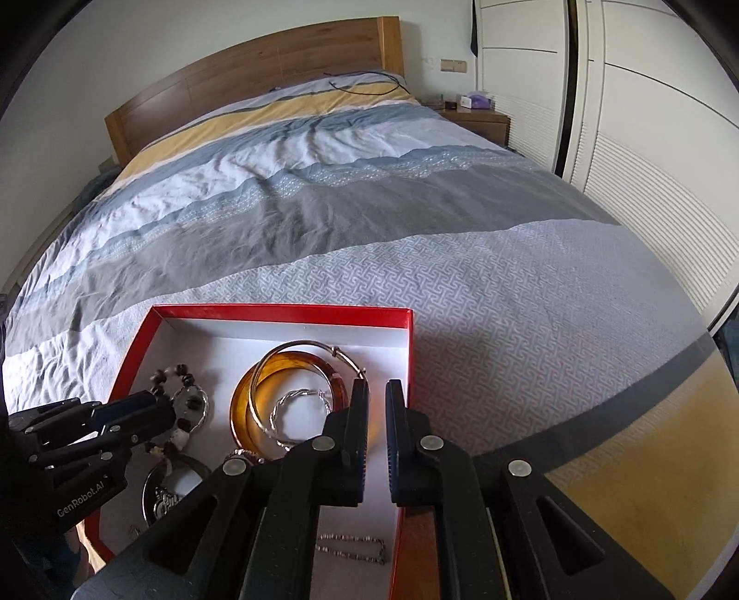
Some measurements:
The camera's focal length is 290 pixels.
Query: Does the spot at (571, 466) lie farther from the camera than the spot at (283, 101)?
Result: nope
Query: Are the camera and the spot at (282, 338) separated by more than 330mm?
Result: nope
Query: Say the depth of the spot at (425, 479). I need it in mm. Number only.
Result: 68
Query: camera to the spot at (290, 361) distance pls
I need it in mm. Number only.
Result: 168
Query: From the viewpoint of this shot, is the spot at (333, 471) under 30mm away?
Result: nope
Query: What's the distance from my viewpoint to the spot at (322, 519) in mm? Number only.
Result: 118
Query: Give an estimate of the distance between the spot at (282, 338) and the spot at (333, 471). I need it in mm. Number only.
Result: 126
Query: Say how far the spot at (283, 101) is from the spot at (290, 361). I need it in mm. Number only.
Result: 1248
